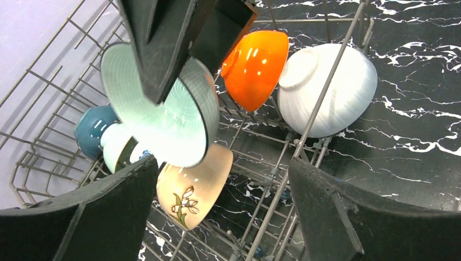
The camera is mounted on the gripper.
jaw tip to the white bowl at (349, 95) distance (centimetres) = 16.9
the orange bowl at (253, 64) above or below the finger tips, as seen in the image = above
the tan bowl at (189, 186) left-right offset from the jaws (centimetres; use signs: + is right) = -3.8
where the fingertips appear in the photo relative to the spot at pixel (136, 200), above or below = above
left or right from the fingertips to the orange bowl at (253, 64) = right
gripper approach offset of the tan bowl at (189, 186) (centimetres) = 3.8
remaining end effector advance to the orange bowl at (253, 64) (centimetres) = 16.8
